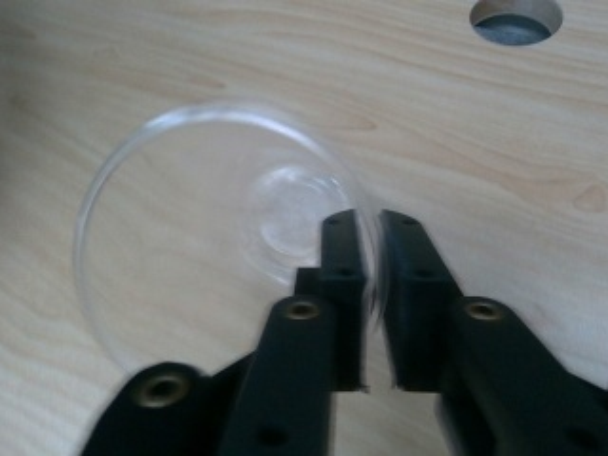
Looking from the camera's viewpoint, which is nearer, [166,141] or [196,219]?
[196,219]

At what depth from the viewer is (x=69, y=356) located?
0.190m

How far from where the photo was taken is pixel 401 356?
8.0cm

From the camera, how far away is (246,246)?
19.8 cm

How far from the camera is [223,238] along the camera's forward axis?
0.663ft

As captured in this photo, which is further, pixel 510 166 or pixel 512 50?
pixel 512 50

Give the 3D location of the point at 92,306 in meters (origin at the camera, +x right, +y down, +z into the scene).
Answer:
(-0.099, 0.037, 0.200)

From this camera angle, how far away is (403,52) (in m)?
0.234

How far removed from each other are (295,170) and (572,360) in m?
0.145

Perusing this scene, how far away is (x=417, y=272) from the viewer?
7.9cm

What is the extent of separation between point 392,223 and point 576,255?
0.107m

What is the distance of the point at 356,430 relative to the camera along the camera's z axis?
15.2 centimetres

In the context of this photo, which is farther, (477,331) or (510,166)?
(510,166)

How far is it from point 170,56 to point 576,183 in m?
0.250

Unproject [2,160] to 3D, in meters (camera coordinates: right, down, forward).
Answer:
(-0.184, -0.041, 0.261)

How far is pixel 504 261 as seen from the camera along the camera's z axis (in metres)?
0.168

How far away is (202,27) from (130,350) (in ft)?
0.704
